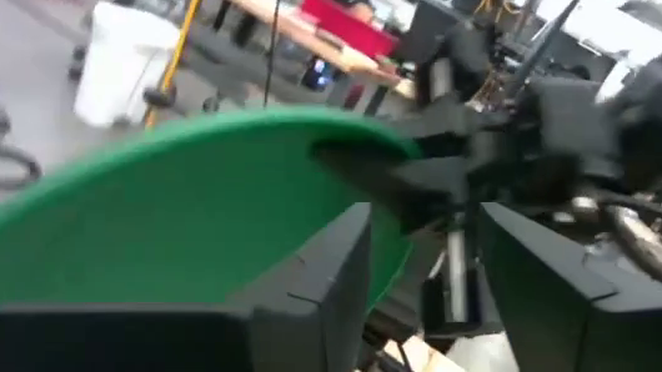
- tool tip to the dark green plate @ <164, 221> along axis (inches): 2.3
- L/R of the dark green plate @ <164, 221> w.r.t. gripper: left
